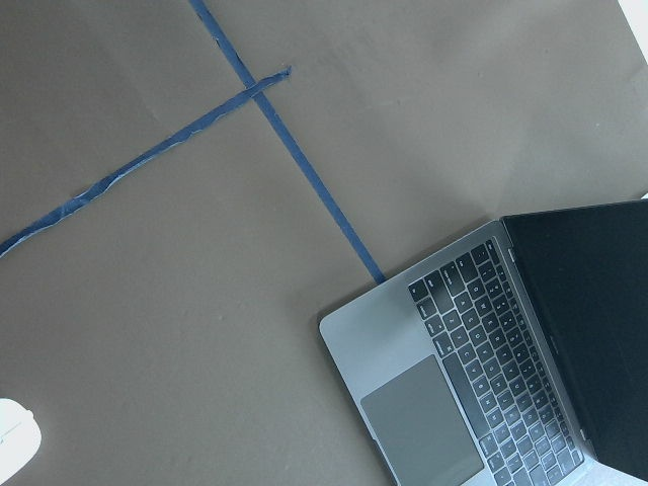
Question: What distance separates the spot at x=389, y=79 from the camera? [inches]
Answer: The camera is 17.0 in from the spot at x=389, y=79.

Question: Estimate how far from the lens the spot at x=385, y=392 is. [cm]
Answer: Depth: 43.8 cm.

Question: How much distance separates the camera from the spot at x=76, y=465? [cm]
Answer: Estimated at 36.5 cm.

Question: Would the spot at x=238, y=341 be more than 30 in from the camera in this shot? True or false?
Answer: false

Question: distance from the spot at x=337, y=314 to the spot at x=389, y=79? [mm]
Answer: Somewhere around 220 mm.

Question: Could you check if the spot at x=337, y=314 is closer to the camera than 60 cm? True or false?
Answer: true

